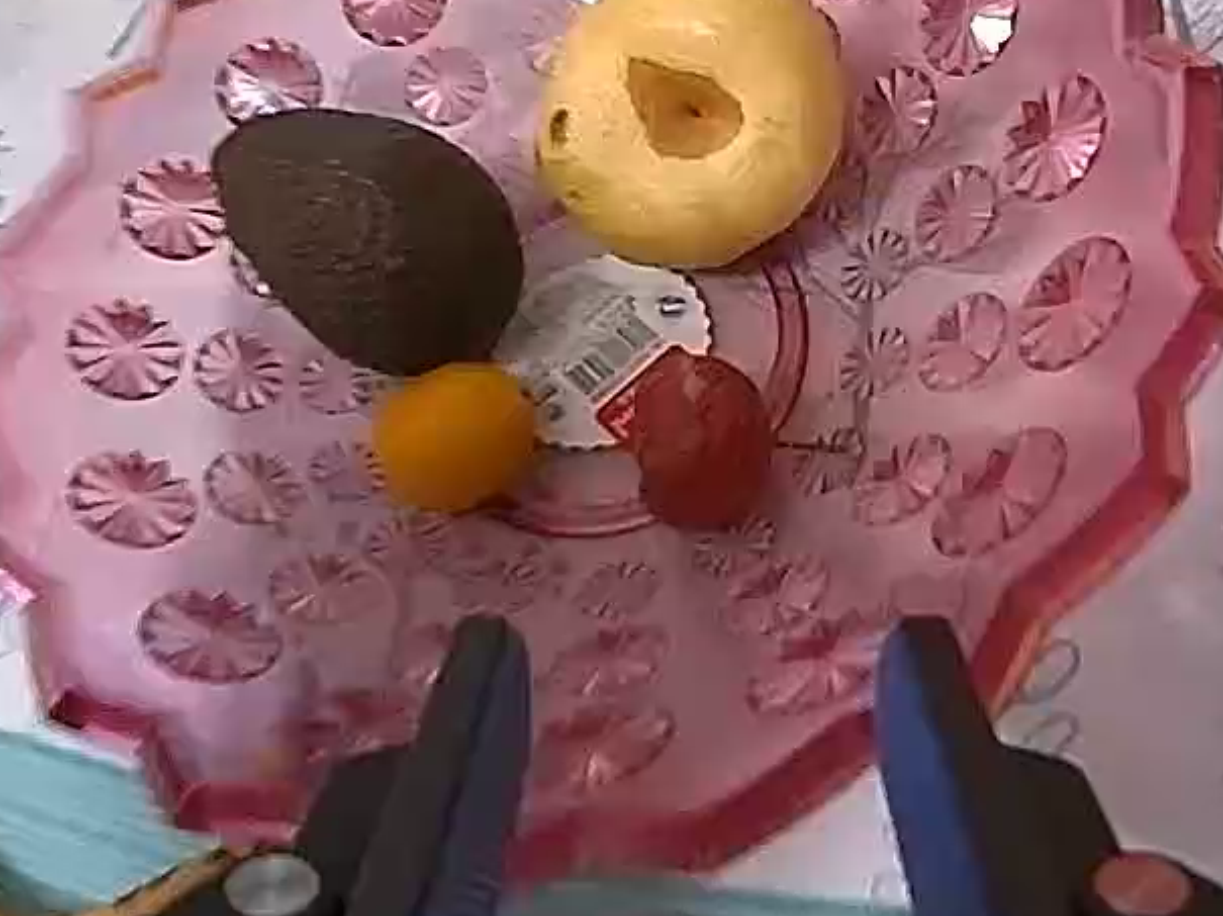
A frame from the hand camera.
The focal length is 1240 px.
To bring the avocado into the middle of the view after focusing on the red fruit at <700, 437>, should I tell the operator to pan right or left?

left

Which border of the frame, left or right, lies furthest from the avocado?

right

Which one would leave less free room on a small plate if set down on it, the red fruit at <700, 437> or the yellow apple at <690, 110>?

the yellow apple

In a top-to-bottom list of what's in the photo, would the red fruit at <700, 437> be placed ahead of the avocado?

no

